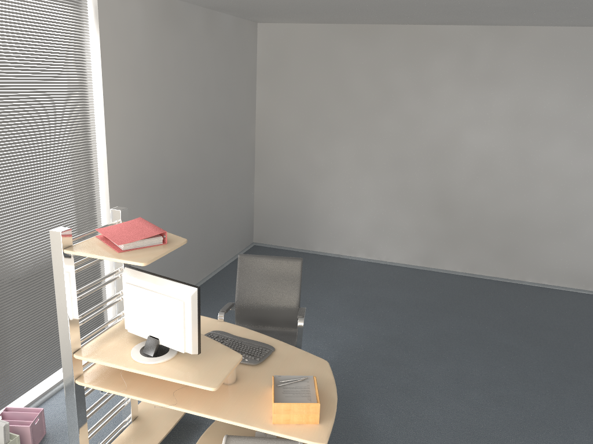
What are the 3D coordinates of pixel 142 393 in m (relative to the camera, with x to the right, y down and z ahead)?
(-0.80, 0.89, 2.67)

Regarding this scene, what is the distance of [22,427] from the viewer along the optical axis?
125 inches

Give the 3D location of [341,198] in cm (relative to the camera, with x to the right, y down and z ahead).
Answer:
(60, -32, 681)

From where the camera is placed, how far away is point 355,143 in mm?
6571

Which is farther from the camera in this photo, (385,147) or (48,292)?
(385,147)

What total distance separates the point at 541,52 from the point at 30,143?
5.19 m

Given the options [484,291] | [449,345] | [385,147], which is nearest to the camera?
[449,345]

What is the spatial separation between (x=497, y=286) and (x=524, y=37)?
9.44 ft

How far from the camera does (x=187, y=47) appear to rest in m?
5.04

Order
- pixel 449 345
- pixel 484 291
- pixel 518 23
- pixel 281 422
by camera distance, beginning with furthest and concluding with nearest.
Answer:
pixel 484 291, pixel 518 23, pixel 449 345, pixel 281 422

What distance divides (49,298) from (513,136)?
511 cm

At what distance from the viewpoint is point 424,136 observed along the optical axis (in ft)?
20.6

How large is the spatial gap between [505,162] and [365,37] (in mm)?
2252

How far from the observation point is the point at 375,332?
497cm

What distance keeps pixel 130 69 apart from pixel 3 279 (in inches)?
76.1

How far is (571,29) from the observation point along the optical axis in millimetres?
5543

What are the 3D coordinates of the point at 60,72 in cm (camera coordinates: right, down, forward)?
(-166, -106, 362)

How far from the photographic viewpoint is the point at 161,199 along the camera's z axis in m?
4.93

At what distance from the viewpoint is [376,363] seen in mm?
4421

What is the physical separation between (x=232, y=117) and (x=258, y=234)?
6.03 ft

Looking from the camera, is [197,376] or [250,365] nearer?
[197,376]

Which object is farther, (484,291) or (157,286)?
(484,291)

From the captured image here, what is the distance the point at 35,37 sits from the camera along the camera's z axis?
3.38m
